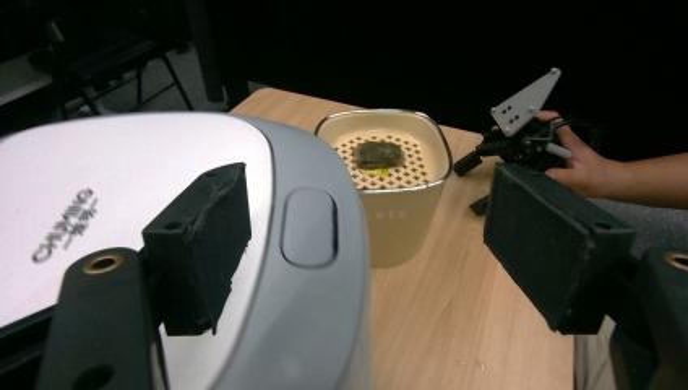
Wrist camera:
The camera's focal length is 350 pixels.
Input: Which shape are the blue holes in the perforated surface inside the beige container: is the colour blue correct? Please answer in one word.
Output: No
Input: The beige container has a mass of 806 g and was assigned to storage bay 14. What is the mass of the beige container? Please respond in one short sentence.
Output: The mass of the beige container is 806 g.
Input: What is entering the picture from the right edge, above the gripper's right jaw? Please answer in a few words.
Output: A person's hand and forearm
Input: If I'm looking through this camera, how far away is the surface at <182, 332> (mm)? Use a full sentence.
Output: The distance between the lens and the surface at <182, 332> is 78mm.
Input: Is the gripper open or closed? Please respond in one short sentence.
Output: The gripper is open.
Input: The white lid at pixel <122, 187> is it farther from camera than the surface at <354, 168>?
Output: nope
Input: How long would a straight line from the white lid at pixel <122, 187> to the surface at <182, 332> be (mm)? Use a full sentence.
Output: The real-world distance between the white lid at pixel <122, 187> and the surface at <182, 332> is approximately 98mm.
